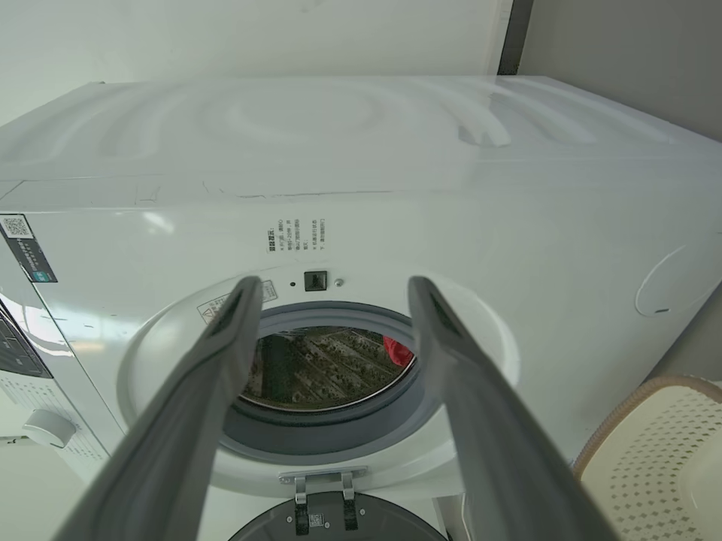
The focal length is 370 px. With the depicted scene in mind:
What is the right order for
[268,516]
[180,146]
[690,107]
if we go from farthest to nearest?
[268,516], [690,107], [180,146]

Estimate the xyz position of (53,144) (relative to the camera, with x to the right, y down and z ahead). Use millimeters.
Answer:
(-317, -130, 348)

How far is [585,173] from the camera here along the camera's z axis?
13.30 inches

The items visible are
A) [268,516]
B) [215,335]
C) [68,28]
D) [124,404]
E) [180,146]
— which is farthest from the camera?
[68,28]

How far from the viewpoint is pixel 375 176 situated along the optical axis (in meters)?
0.313

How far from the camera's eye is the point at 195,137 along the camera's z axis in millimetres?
386

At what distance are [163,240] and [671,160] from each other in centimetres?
48.1

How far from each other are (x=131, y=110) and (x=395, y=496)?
743mm

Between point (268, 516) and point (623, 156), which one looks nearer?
point (623, 156)

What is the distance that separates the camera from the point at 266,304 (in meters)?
0.366

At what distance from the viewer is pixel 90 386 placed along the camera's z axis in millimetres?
372

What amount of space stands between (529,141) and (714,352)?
0.349 meters

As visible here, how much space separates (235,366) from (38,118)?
563 millimetres

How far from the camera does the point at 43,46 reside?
2.133ft

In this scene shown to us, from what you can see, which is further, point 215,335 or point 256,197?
point 256,197

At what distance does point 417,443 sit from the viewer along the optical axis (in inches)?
23.19

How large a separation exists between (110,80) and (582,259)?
89.3 centimetres

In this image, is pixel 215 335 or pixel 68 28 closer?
pixel 215 335

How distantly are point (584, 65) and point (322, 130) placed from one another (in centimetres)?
51.5

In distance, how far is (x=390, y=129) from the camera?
0.431 m

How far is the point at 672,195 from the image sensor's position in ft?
1.137

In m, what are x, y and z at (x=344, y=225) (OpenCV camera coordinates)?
(-0.014, -0.037, 0.301)

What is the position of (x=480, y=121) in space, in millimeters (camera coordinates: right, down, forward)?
(151, -189, 477)
